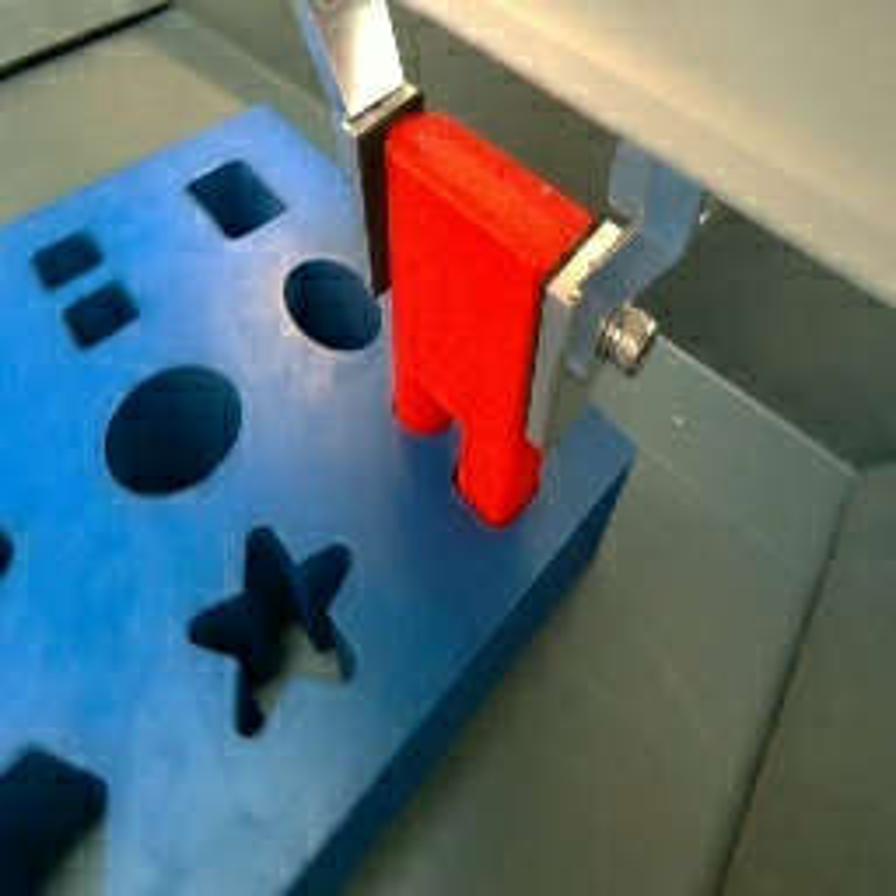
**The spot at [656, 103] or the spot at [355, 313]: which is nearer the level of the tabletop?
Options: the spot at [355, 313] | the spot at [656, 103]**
the spot at [355, 313]

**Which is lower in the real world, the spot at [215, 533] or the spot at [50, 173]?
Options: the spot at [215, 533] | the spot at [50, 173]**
the spot at [50, 173]

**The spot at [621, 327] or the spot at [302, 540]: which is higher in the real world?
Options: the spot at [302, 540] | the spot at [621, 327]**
the spot at [621, 327]

